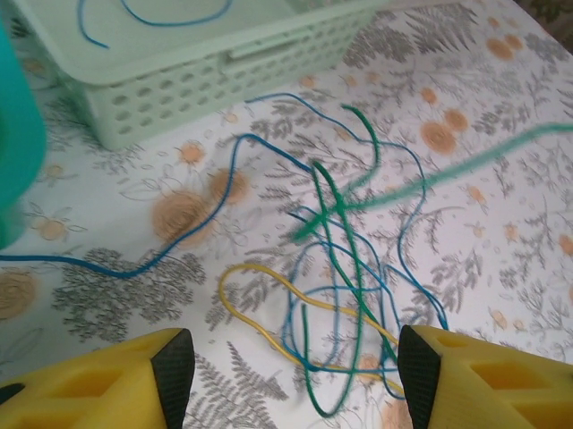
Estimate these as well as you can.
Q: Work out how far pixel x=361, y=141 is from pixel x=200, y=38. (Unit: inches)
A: 6.7 inches.
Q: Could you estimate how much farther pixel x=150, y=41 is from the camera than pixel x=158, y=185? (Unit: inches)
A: 1.9 inches.
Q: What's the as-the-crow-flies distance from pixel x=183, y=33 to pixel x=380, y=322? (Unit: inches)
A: 11.5 inches.
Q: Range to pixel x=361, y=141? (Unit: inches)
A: 12.5 inches.
